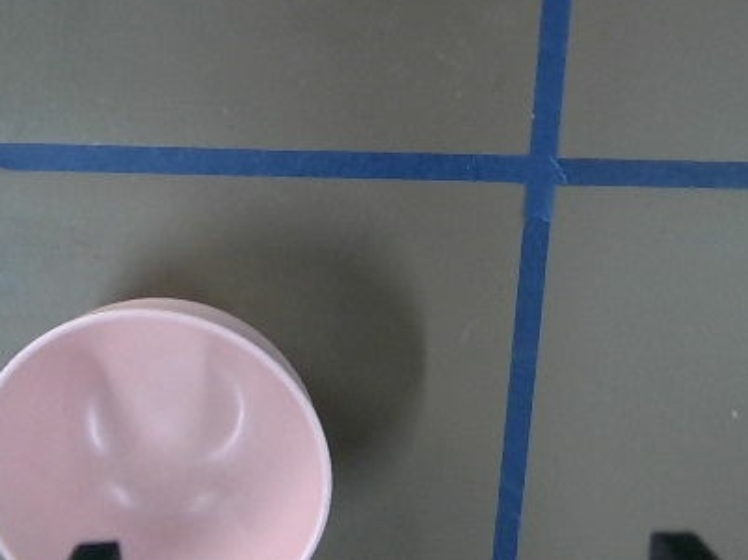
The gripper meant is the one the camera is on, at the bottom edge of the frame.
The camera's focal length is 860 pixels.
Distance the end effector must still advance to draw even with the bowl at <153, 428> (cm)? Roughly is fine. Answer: 17cm.
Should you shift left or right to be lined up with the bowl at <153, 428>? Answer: Left.
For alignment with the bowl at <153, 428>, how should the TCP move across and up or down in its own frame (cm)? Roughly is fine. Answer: Left by 8cm, then down by 3cm.
